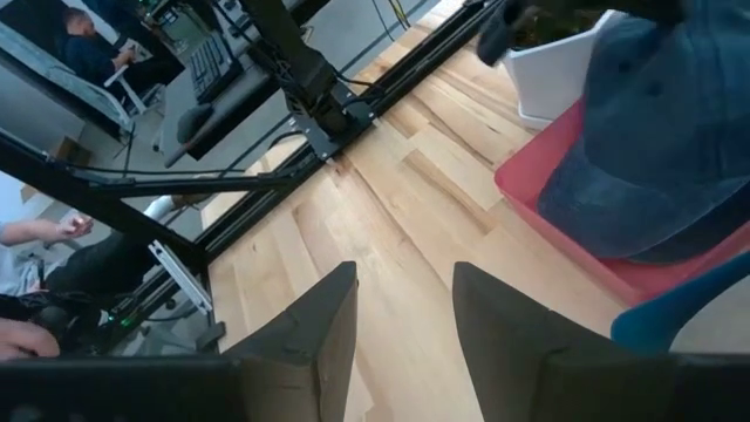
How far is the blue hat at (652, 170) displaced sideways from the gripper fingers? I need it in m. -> Right 0.214 metres
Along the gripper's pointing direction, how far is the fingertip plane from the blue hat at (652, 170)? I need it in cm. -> 20.0 centimetres
